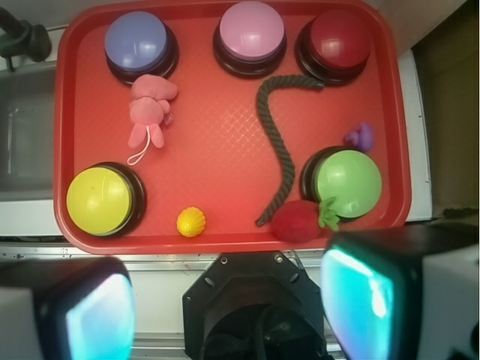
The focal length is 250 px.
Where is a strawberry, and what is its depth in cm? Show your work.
Position in the image: (298, 221)
Edge pixels: (292, 200), (297, 243)
Apparent size = √((297 − 292)² + (243 − 200)²) = 43 px
Real size ≈ 4.5 cm
Depth = focal length × real size / apparent size = 250 × 4.5 / 43 = 26.2 cm
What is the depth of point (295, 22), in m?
0.300
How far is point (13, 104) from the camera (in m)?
0.303
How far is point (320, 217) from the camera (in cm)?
24.1
